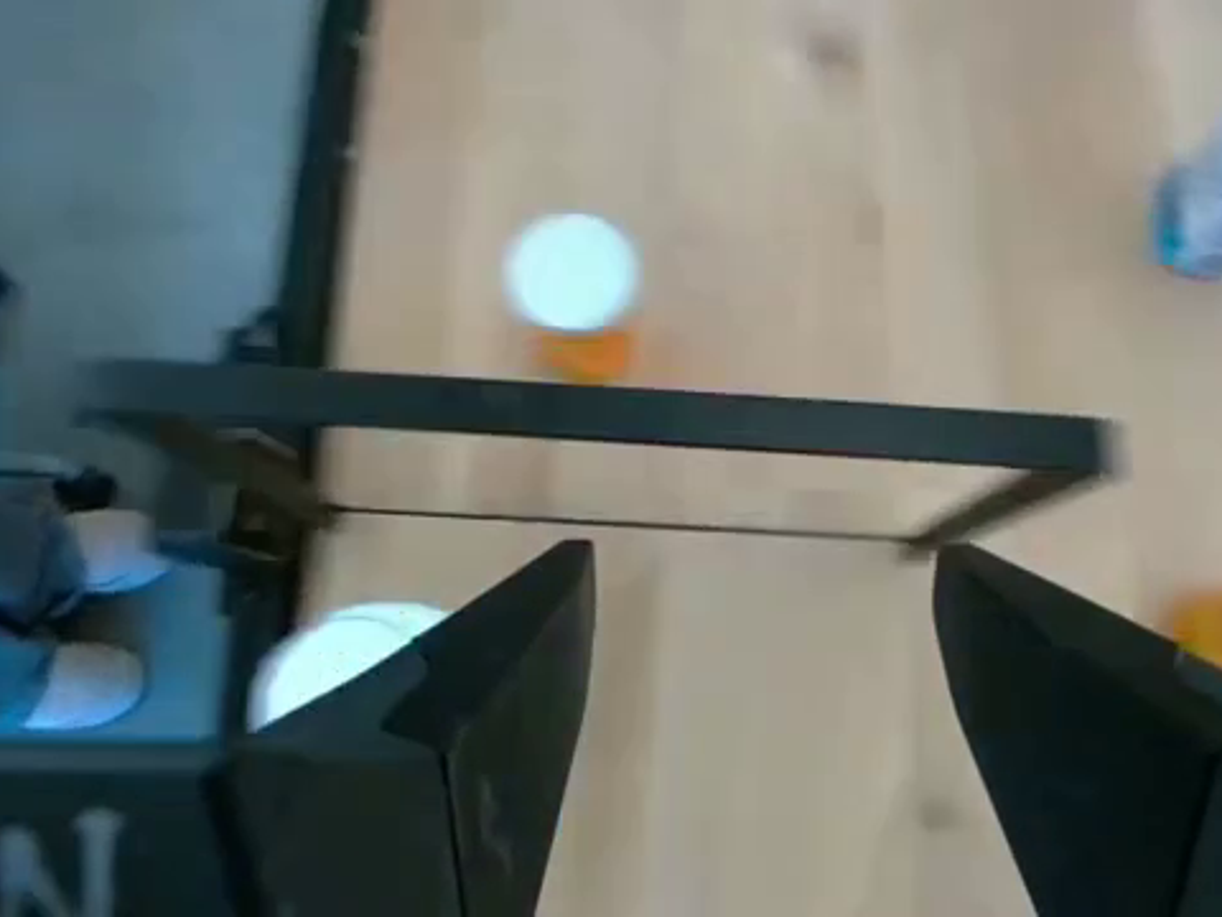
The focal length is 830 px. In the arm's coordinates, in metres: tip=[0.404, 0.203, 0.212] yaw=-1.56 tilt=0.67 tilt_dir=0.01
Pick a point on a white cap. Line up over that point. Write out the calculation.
White cap: pixel (568, 263)
Spot straight below the gripper: (717, 674)
Error right in the picture: about -0.052 m
Error up in the picture: about 0.138 m
Picture right, in the arm's axes = (cos(yaw), sin(yaw)) = (cos(-1.56), sin(-1.56)) = (0.011, -1.000)
Picture up, in the arm's axes = (-sin(yaw), cos(yaw)) = (1.000, 0.011)
Move = error right * picture right + error up * picture up = -0.052 * (0.011, -1.000) + 0.138 * (1.000, 0.011) = (0.137, 0.054) m
New position = tip + move = (0.404, 0.203) + (0.137, 0.054) = (0.541, 0.257) m
Distance to move = sqrt(0.137^2 + 0.054^2) = 0.147 m
Lined up before moving (within 0.02 m)? 0.147 >= 0.02, so no
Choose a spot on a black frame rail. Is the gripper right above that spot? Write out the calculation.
Black frame rail: pixel (171, 403)
Spot straight below the gripper: (717, 674)
Error right in the picture: about -0.107 m
Error up in the picture: about 0.040 m
Picture right, in the arm's axes = (cos(yaw), sin(yaw)) = (cos(-1.56), sin(-1.56)) = (0.011, -1.000)
Picture up, in the arm's axes = (-sin(yaw), cos(yaw)) = (1.000, 0.011)
Move = error right * picture right + error up * picture up = -0.107 * (0.011, -1.000) + 0.040 * (1.000, 0.011) = (0.039, 0.107) m
New position = tip + move = (0.404, 0.203) + (0.039, 0.107) = (0.443, 0.310) m
Distance to move = sqrt(0.039^2 + 0.107^2) = 0.114 m
Lined up (within 0.02 m)? 0.114 >= 0.02, so no
